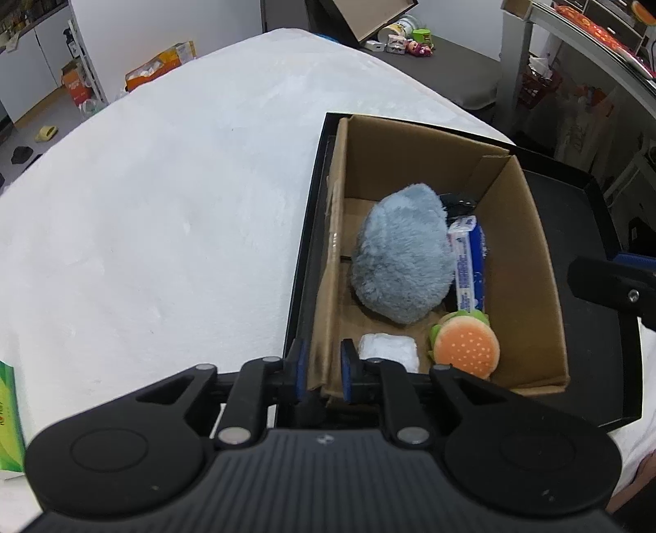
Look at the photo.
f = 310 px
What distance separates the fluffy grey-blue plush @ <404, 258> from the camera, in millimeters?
187 millimeters.
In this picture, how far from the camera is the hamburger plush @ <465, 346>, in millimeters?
192 millimeters.
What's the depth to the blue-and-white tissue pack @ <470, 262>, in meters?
0.201 meters.
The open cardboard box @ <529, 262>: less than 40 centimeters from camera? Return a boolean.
True
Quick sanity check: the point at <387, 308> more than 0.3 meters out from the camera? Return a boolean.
False
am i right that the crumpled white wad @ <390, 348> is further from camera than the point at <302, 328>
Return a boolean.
False
